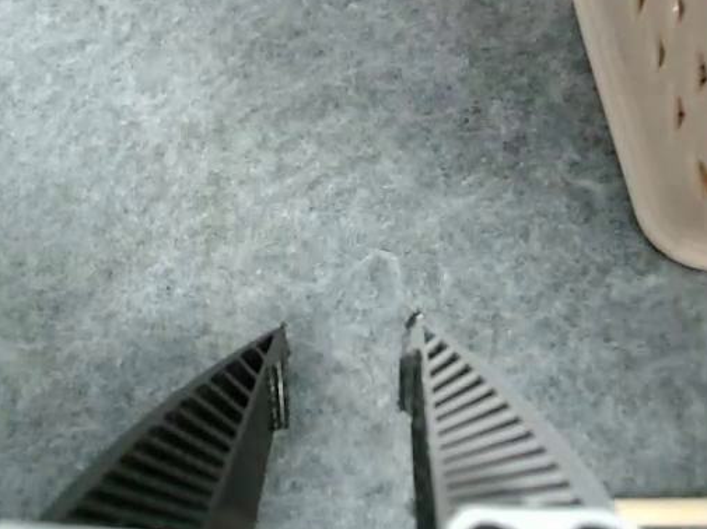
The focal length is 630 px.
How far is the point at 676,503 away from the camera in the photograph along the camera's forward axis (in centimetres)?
14.5

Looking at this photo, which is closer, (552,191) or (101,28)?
(552,191)

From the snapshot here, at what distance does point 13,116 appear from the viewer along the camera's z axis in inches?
8.42

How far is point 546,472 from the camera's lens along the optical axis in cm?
8.4

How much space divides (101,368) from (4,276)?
48mm

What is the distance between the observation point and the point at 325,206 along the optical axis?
182mm

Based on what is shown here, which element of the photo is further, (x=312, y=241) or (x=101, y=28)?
(x=101, y=28)

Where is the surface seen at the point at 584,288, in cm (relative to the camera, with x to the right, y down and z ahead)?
(5.8, 0.6, 16.2)

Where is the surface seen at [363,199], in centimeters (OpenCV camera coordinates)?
(0.3, -1.9, 18.0)

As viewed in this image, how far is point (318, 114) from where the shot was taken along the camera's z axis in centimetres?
19.1

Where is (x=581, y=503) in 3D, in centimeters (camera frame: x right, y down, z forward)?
(2.8, 2.9, 8.0)

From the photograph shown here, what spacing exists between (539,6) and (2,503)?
20.8cm

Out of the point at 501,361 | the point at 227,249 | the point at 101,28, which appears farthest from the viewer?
the point at 101,28

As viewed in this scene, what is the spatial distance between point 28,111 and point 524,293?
0.174 m

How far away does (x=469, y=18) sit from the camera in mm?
190

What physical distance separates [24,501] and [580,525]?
156mm

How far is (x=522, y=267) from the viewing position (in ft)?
0.546

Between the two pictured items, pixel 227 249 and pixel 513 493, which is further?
pixel 227 249

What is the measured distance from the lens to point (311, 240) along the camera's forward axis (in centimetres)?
17.9

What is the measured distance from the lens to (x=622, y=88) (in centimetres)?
16.9

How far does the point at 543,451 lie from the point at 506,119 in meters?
0.113

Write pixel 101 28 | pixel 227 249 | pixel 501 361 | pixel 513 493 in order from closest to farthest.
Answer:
pixel 513 493 → pixel 501 361 → pixel 227 249 → pixel 101 28

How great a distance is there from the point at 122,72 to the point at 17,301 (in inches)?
3.27
